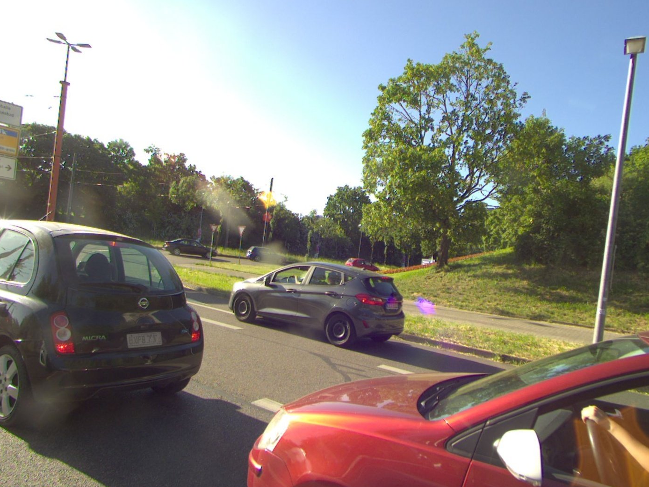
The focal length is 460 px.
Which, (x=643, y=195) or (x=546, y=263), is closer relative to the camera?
(x=643, y=195)

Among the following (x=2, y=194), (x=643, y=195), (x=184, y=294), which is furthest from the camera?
(x=2, y=194)

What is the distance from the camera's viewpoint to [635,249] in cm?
1835

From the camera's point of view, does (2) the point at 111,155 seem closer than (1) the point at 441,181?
No

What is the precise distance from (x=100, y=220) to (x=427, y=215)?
61.2 metres

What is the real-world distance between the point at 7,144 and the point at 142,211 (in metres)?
55.2

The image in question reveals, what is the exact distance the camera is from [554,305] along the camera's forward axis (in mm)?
16752

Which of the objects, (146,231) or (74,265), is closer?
(74,265)

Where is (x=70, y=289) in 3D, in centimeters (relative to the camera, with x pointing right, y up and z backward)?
(-198, -35, -359)

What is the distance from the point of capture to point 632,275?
18.1 meters

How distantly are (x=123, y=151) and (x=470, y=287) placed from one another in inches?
2667

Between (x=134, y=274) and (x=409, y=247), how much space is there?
136 ft

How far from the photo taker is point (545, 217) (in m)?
21.9

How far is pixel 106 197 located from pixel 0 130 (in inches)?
1860

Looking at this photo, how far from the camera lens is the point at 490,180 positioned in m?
21.0

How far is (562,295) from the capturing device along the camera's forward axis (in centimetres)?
1756

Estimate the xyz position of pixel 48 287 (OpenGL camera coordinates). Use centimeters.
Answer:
(-207, -32, -346)

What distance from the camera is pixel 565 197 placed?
66.1ft

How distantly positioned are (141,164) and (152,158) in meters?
5.12

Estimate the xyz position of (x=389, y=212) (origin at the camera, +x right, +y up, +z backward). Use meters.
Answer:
(2.91, 1.34, -20.83)

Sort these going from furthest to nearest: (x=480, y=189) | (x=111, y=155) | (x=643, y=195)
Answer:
(x=111, y=155) → (x=480, y=189) → (x=643, y=195)

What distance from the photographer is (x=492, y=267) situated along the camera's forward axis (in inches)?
882

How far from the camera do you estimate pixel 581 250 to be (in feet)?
64.5
